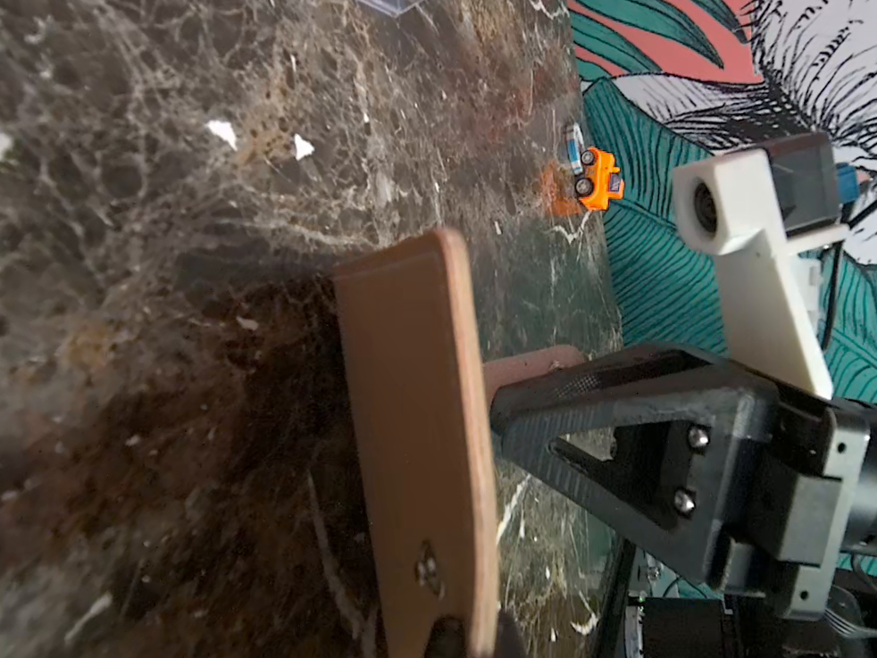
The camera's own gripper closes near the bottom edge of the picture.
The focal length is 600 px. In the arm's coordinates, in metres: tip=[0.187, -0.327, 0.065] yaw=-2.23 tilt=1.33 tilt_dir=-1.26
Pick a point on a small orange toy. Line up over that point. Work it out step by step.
Small orange toy: pixel (598, 185)
Going straight down, the gripper lands at: (229, 643)
Error right in the image ≈ 0.303 m
Error up in the image ≈ 0.298 m
Image right, in the arm's axes = (cos(yaw), sin(yaw)) = (cos(-2.23), sin(-2.23)) = (-0.612, -0.790)
Image up, in the arm's axes = (-sin(yaw), cos(yaw)) = (0.790, -0.612)
Move = error right × image right + error up × image up = 0.303 × (-0.612, -0.790) + 0.298 × (0.790, -0.612) = (0.050, -0.422) m
New position = tip + move = (0.187, -0.327) + (0.050, -0.422) = (0.237, -0.749) m
Length of the move = √(0.050² + (-0.422)²) = 0.425 m
Lined up to begin with (within 0.02 m)? 0.425 ≥ 0.02, so no
